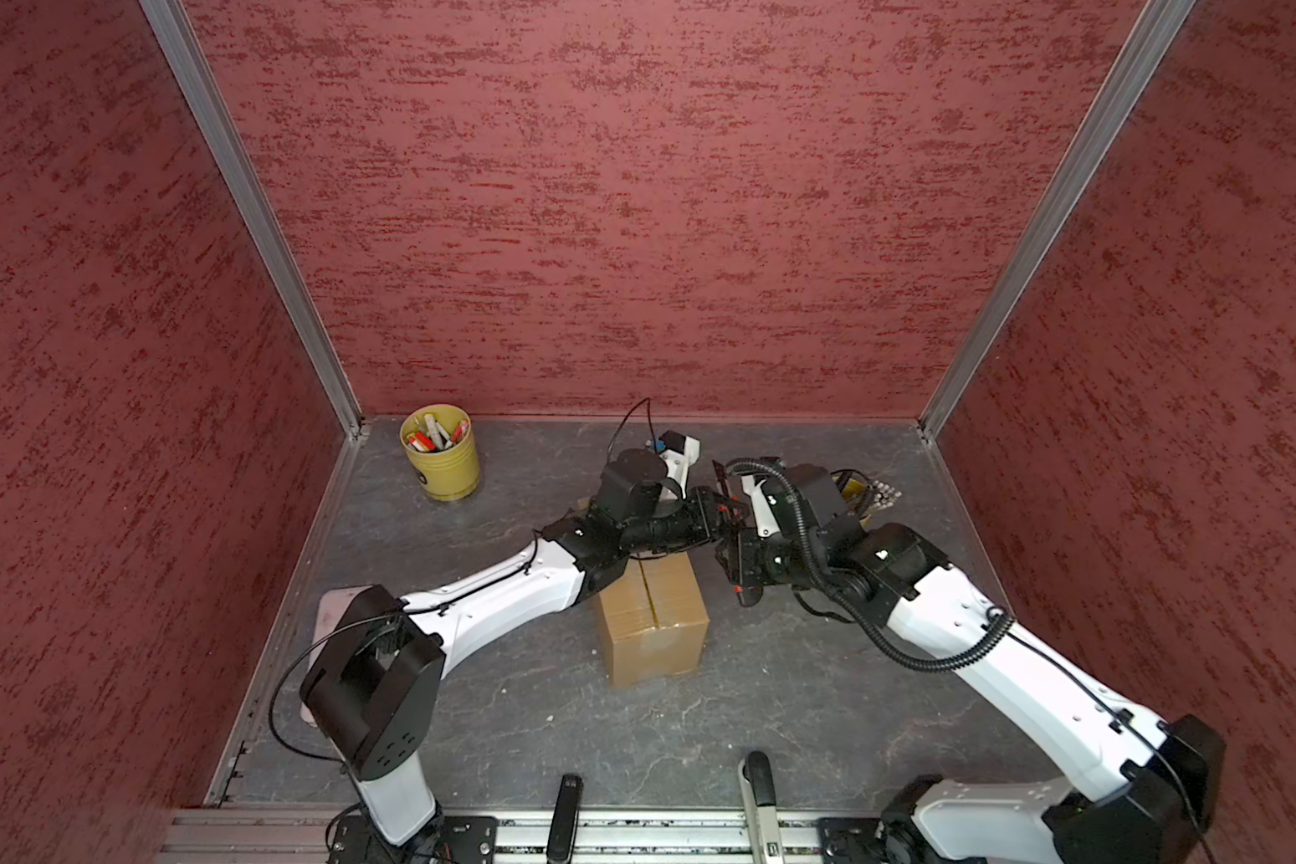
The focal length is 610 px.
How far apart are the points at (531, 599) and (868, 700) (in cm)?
59.3
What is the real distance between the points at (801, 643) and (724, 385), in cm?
51.3
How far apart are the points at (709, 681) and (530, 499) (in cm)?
44.8
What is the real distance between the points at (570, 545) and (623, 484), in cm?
8.5
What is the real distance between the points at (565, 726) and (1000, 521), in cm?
83.1
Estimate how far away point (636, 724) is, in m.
0.858
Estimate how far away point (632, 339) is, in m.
1.109
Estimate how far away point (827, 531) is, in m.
0.568
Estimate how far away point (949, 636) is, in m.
0.483
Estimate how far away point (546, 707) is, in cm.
87.5
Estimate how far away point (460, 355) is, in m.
1.142
